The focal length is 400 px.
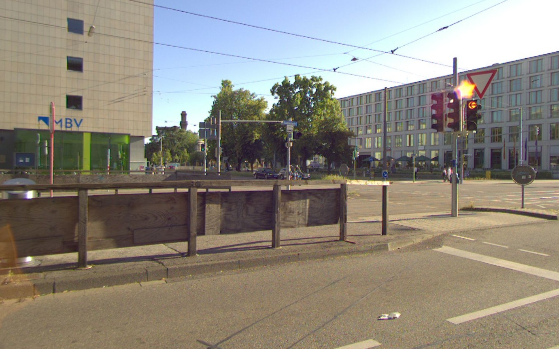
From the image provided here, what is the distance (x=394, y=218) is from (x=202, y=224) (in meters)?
5.97

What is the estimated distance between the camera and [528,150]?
79.2 m

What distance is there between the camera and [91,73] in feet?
118

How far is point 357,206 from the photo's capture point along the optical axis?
13724 mm

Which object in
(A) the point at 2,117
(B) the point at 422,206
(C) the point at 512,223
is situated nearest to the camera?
(C) the point at 512,223

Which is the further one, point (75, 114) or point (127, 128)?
point (127, 128)

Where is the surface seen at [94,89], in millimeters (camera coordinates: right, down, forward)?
(-17013, -7525, 36117)

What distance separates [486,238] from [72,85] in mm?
36413

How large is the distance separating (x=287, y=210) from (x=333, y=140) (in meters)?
53.2

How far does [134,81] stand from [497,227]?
35612 millimetres

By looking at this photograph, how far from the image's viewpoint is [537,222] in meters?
10.3

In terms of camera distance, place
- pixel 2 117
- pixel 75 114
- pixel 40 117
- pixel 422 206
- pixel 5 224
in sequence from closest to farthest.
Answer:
pixel 5 224 < pixel 422 206 < pixel 40 117 < pixel 2 117 < pixel 75 114

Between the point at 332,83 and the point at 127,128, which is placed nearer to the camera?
the point at 127,128

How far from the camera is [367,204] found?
14426 millimetres

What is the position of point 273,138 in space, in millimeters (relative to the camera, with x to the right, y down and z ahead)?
(-1037, -6227, 71048)

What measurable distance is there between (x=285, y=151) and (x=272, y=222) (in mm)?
64921

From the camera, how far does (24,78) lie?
33.4 meters

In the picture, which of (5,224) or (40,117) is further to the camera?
(40,117)

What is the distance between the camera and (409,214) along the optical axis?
11103 mm

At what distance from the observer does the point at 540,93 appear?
254 feet

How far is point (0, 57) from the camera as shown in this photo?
32439 mm

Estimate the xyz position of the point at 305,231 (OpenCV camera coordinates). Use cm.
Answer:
(51, 109, 805)

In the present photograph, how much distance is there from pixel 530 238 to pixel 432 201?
758 centimetres
